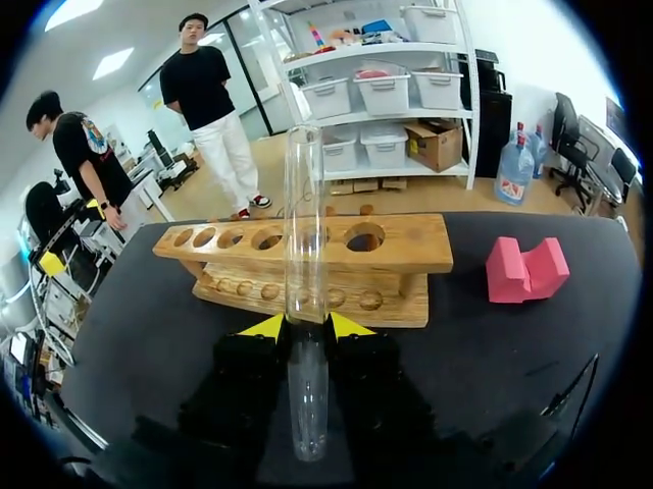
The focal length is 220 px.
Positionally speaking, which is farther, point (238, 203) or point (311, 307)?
point (238, 203)

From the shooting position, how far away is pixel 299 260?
10.4 centimetres

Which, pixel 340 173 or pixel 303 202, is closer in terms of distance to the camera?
pixel 303 202

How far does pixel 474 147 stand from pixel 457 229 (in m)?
1.328

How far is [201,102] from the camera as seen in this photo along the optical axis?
1.040 metres

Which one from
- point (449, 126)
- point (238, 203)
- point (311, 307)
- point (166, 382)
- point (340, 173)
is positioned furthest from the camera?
point (238, 203)

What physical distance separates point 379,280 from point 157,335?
0.264 m

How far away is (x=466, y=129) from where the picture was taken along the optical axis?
1.058 metres

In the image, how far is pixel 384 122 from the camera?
1.342 metres

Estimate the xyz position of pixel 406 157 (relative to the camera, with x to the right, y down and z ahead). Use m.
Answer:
(0.669, -0.571, 1.363)

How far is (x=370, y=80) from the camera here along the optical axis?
0.845 metres

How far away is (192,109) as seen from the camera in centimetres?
105.0

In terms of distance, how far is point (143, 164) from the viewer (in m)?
3.168

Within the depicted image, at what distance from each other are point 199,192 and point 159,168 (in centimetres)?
199.1

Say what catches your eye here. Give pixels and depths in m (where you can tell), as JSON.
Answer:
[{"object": "wooden rack", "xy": [398, 246], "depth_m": 0.099}, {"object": "tube", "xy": [304, 204], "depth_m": 0.111}, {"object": "pink notched block", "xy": [525, 267]}]

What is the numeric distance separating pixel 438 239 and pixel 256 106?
371.8cm

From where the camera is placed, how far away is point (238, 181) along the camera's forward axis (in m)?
1.646

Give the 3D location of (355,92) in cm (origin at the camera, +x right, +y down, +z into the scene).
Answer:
(27.2, -92.6, 112.9)
